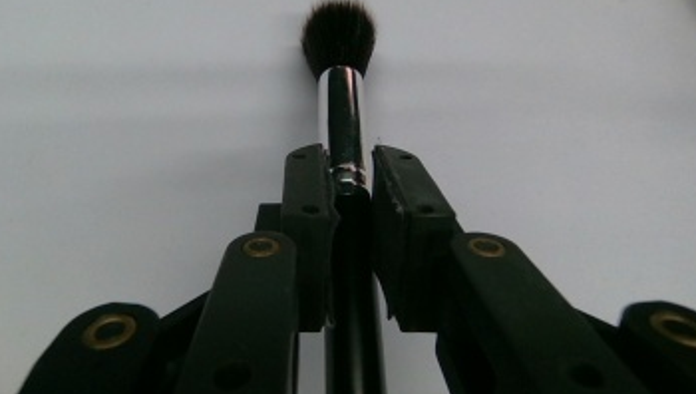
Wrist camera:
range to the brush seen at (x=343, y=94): 124 millimeters
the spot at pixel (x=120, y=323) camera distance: 61 millimeters
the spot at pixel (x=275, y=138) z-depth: 137 millimeters
